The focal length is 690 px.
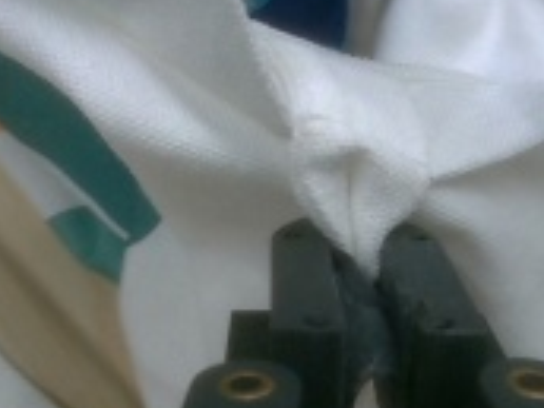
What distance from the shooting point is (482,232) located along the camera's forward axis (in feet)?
0.378

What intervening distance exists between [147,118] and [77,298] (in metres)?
0.121

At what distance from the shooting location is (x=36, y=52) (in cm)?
11.4

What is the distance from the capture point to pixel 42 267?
22.2 cm

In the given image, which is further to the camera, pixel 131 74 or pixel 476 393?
pixel 131 74

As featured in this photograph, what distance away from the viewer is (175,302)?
0.152 metres

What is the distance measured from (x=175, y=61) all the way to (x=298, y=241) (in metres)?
0.036

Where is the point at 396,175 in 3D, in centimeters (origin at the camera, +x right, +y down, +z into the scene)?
(1.9, -0.4, 10.7)

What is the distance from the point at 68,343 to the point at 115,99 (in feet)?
0.390

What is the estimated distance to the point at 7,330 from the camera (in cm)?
20.8

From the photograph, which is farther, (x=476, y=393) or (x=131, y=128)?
(x=131, y=128)

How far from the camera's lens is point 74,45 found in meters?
0.114

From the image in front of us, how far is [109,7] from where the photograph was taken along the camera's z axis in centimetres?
11.0

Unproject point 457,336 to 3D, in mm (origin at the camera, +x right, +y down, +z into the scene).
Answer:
(20, 15, 74)

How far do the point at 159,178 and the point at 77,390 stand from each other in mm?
107

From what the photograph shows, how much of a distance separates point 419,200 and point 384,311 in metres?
0.026

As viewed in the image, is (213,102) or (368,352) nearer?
(368,352)

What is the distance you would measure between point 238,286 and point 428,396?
65 millimetres

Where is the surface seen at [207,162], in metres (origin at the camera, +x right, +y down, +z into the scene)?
(-0.011, -0.007, 0.114)

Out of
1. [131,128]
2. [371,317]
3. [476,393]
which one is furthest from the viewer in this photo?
[131,128]

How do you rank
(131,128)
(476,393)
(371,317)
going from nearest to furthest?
1. (476,393)
2. (371,317)
3. (131,128)

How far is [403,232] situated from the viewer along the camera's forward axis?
0.105 metres

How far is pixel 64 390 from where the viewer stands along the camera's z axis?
200 millimetres
